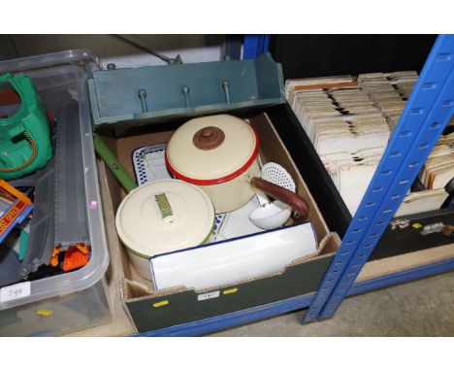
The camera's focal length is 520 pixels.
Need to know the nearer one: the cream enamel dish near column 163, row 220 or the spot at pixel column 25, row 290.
The spot at pixel column 25, row 290 is the nearer one.
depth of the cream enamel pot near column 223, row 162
The cream enamel pot near column 223, row 162 sits about 39.7 in away.
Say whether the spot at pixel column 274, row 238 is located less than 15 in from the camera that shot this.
No
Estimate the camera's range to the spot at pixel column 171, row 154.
41.1 in from the camera.
